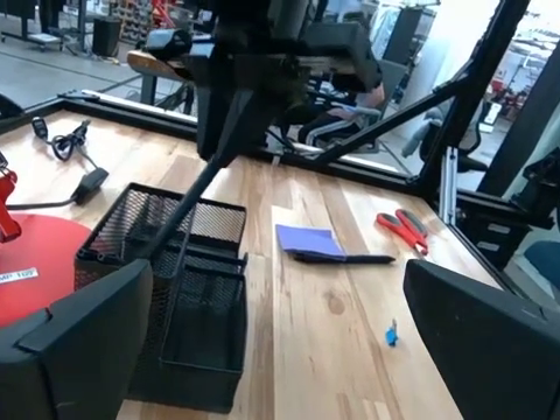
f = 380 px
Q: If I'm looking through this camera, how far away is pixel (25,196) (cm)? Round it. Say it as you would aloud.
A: forty centimetres
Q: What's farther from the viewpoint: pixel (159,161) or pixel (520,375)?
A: pixel (159,161)
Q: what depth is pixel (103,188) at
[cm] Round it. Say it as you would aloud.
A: forty-six centimetres
